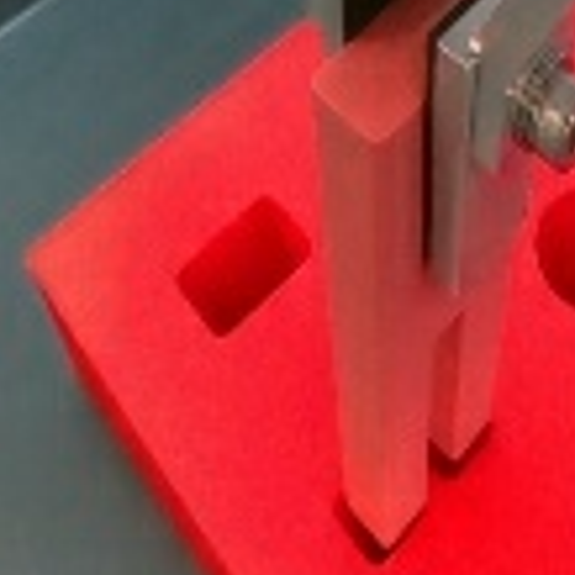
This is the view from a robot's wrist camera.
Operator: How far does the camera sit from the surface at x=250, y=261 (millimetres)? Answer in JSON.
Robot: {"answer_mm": 259}
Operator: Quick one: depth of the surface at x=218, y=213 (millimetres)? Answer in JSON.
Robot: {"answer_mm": 250}
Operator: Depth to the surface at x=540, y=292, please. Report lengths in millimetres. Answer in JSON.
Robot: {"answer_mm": 223}
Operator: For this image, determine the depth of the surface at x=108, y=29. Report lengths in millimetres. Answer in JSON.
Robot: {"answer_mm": 373}
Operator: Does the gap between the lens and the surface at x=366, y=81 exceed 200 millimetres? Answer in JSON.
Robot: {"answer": false}
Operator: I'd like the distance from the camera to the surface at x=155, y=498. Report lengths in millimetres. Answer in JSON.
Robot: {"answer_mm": 265}
